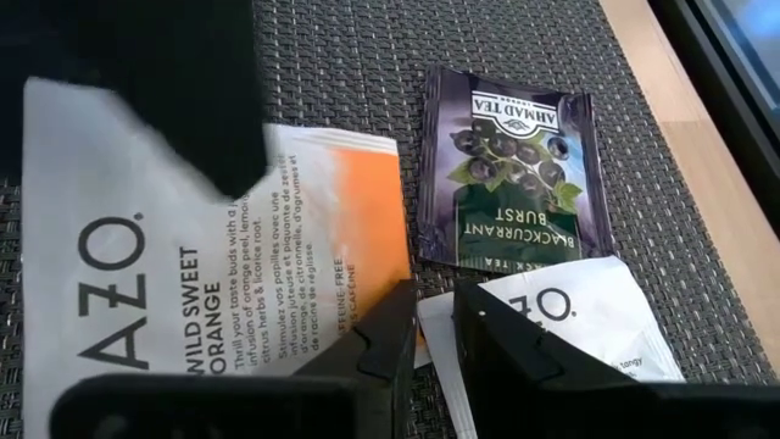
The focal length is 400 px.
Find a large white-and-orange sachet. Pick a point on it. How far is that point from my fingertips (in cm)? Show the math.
Where the fingertips would meet: at (430, 293), depth ≈ 11.0 cm
Large white-and-orange sachet: at (183, 268), depth ≈ 9.5 cm
Forward = object depth - fingertip depth = 9.5 - 11.0 = -1.5 cm
Right of the fingertips ≈ -6.1 cm
Down from the fingertips ≈ -0.8 cm
Straight-line distance = √(forward² + right² + down²) = √((-1.5)² + (-6.1)² + (-0.8)²) = 6.3 cm
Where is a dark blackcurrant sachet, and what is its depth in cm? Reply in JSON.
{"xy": [506, 165], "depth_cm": 13.0}
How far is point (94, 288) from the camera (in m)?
0.090
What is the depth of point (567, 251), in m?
0.122
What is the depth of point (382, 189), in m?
0.118
